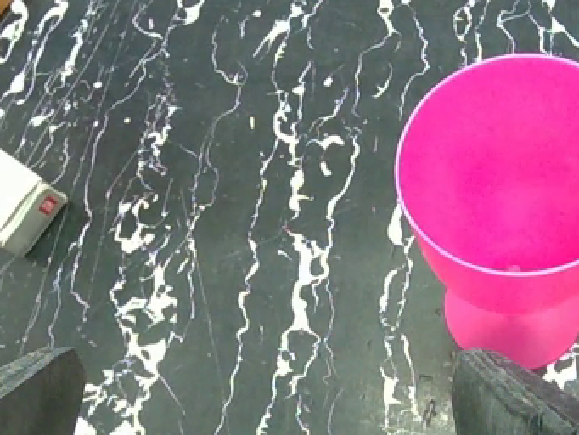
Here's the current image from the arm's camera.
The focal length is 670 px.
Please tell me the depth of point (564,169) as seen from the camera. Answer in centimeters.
27.5
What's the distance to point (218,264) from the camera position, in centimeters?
43.3
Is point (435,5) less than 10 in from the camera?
No.
